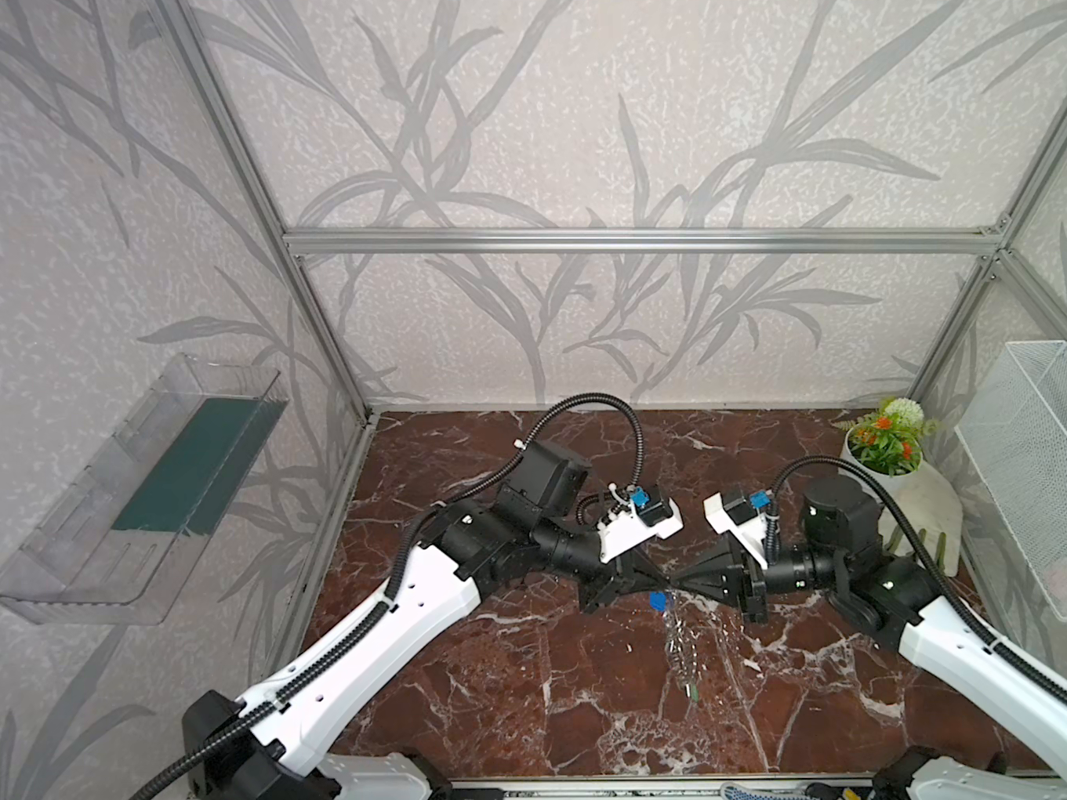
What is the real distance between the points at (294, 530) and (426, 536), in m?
0.669
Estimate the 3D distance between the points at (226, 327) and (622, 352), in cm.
68.2
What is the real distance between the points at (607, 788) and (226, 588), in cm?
62.6
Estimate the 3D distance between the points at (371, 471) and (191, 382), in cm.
39.1
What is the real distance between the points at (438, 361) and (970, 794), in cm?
108.9
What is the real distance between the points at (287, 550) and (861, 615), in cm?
93.6
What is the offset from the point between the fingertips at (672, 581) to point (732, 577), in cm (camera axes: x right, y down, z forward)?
6.1, -1.3, -3.9
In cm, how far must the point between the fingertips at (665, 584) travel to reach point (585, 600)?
10.7
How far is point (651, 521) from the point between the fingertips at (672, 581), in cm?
11.6
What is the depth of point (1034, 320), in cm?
88.8
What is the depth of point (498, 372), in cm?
121.5
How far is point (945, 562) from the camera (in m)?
0.991
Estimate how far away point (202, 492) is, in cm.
63.4
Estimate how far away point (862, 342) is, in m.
1.168
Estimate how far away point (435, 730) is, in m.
0.830
